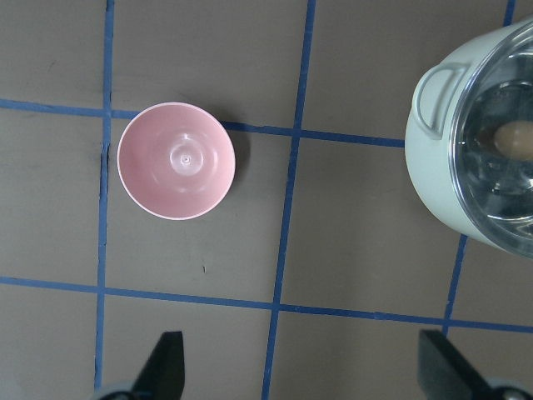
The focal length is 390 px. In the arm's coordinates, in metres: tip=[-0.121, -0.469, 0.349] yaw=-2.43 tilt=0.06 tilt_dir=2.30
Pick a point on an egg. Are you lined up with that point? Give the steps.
Egg: at (513, 137)
Going straight down, the gripper lands at: (278, 201)
Gap right in the picture ≈ 0.260 m
Gap up in the picture ≈ 0.082 m
Picture right, in the arm's axes = (cos(yaw), sin(yaw)) = (cos(-2.43), sin(-2.43)) = (-0.757, -0.653)
Picture up, in the arm's axes = (-sin(yaw), cos(yaw)) = (0.653, -0.757)
Move = gap right × picture right + gap up × picture up = 0.260 × (-0.757, -0.653) + 0.082 × (0.653, -0.757) = (-0.143, -0.232) m
Goal = tip + move = (-0.121, -0.469) + (-0.143, -0.232) = (-0.264, -0.701) m
Length of the move = √((-0.143)² + (-0.232)²) = 0.273 m
Lined up (within 0.02 m)? 0.273 ≥ 0.02, so no
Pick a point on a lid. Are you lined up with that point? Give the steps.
Lid: at (491, 152)
Going straight down, the gripper lands at: (278, 201)
Gap right in the picture ≈ 0.246 m
Gap up in the picture ≈ 0.065 m
Picture right, in the arm's axes = (cos(yaw), sin(yaw)) = (cos(-2.43), sin(-2.43)) = (-0.757, -0.653)
Picture up, in the arm's axes = (-sin(yaw), cos(yaw)) = (0.653, -0.757)
Move = gap right × picture right + gap up × picture up = 0.246 × (-0.757, -0.653) + 0.065 × (0.653, -0.757) = (-0.144, -0.210) m
Goal = tip + move = (-0.121, -0.469) + (-0.144, -0.210) = (-0.265, -0.679) m
Length of the move = √((-0.144)² + (-0.210)²) = 0.255 m
Lined up (within 0.02 m)? 0.255 ≥ 0.02, so no
